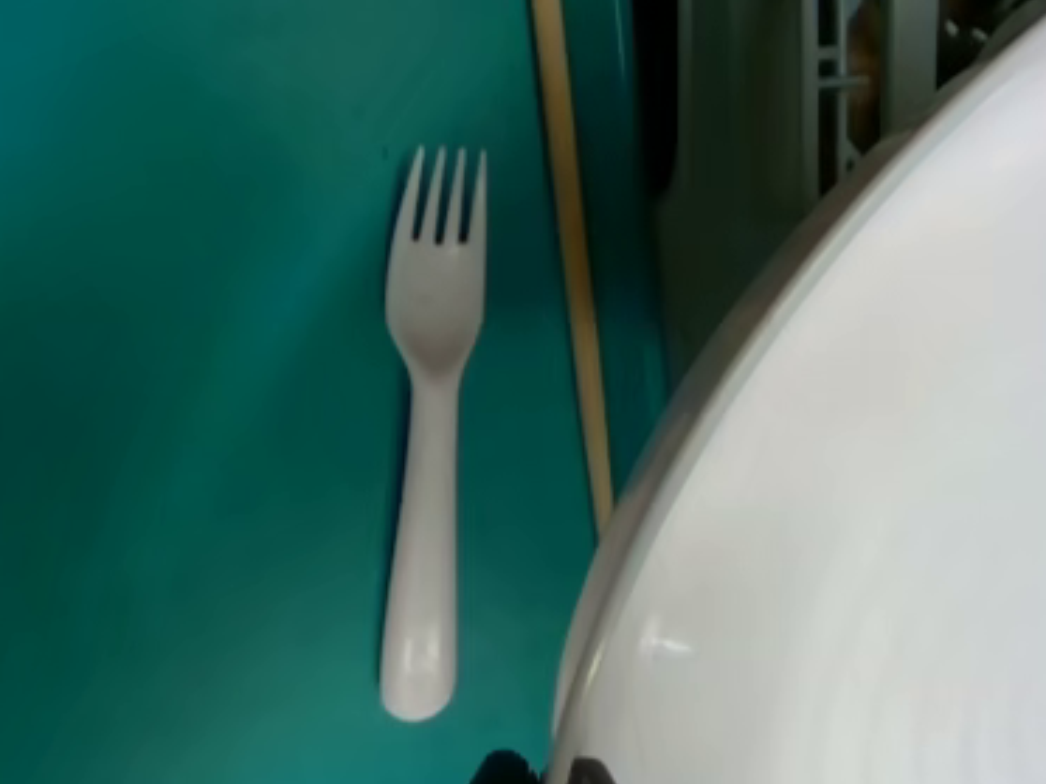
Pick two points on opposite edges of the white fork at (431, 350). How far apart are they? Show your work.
Real size: about 16.0 cm
Endpoints: (416, 721), (440, 151)
Size in the image = sqrt((440 - 416)^2 + (721 - 151)^2) = 571 px
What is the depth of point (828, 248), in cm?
9.0
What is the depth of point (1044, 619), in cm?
13.2
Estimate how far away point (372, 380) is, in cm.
23.9
